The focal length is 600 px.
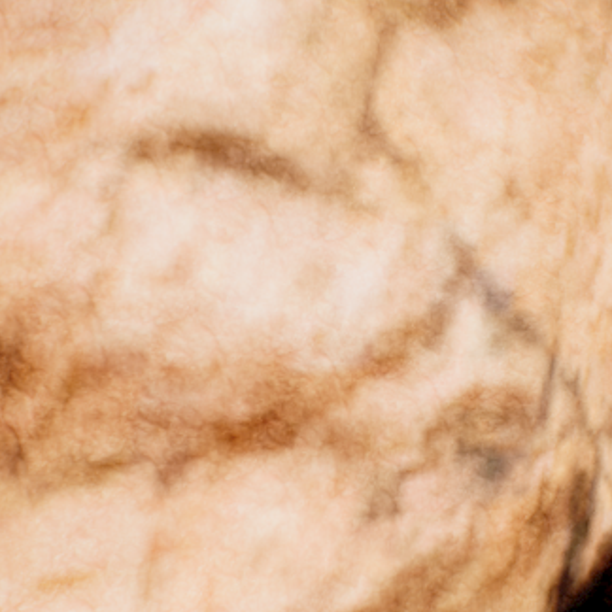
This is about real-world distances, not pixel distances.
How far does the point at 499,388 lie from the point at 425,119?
1035 millimetres

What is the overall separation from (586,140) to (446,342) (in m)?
1.14

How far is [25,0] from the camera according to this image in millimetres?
2257

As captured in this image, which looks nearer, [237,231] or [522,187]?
[237,231]

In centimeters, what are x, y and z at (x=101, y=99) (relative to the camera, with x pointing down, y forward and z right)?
(-64, 203, -65)

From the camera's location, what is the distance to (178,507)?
177 cm

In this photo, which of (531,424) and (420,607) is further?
(531,424)

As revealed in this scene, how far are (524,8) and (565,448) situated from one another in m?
1.80

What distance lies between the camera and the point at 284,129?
82.5 inches

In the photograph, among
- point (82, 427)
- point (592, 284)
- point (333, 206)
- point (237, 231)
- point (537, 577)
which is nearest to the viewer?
point (82, 427)

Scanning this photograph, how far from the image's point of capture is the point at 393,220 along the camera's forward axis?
2.20 m

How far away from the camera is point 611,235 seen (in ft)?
8.96

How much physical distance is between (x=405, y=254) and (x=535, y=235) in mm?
610

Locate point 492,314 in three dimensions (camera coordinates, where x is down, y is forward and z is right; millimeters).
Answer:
(46, 2290, 712)

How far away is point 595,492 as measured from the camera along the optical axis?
2584 mm

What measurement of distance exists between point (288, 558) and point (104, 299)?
0.98 meters

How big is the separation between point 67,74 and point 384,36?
1.10 m

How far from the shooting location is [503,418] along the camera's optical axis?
224 centimetres

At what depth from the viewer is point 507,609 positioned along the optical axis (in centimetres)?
214

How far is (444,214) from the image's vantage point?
2.28 metres

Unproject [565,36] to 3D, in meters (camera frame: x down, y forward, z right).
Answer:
(-1.10, 2.63, 1.09)

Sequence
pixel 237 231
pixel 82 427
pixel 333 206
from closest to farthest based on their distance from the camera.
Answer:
1. pixel 82 427
2. pixel 237 231
3. pixel 333 206

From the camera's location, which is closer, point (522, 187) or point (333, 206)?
point (333, 206)
